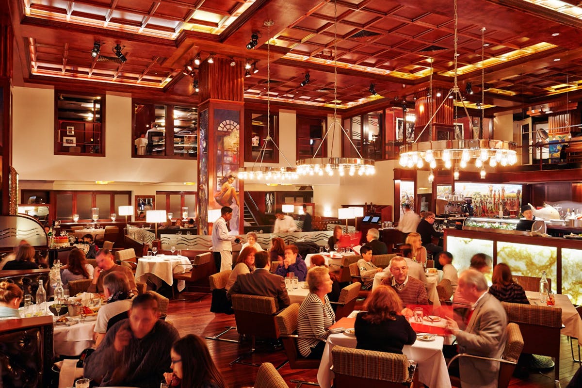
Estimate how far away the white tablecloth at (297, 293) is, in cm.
556.2
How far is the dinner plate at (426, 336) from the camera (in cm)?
370.7
